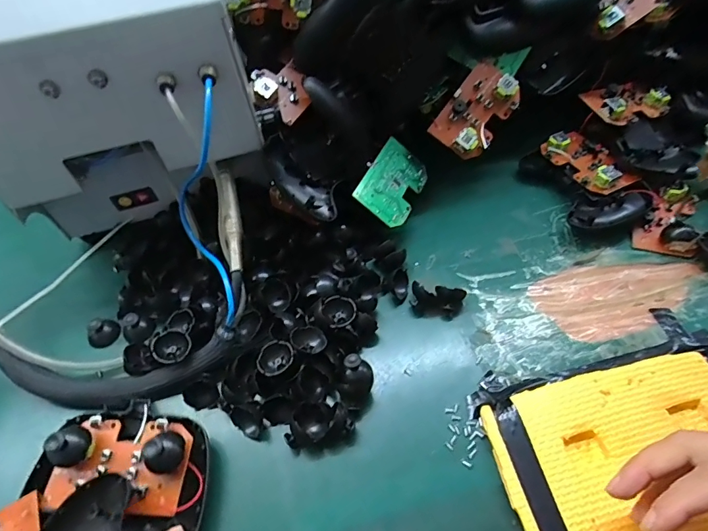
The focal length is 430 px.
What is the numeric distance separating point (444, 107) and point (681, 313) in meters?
0.279

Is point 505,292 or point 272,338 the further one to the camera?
point 505,292

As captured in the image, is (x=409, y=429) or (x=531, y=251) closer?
(x=409, y=429)

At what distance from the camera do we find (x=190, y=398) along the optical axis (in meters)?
0.334

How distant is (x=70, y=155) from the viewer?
1.124 ft

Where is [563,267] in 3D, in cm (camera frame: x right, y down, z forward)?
(19.2, 0.2, 39.3)

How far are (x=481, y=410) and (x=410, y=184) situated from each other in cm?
22.1

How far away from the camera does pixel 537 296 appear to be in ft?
1.235

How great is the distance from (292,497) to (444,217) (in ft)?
0.944

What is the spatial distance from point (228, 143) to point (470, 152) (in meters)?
0.227

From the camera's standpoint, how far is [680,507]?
20.4 centimetres

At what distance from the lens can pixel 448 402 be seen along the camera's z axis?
32.7 cm

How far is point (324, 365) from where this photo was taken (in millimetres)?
326

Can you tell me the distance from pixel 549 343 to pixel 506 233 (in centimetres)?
12.4

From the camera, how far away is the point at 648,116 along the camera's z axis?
1.497 feet

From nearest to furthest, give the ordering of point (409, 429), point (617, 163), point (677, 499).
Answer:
point (677, 499), point (409, 429), point (617, 163)

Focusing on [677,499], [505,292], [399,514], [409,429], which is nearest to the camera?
[677,499]

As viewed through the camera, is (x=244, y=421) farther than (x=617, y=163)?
No

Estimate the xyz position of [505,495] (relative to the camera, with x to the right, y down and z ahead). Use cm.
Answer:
(9.9, 15.0, 28.1)

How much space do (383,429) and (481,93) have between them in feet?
1.065

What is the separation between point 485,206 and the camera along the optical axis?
1.490ft

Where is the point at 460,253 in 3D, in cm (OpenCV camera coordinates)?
(10.3, -1.1, 41.5)

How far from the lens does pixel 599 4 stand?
424 millimetres
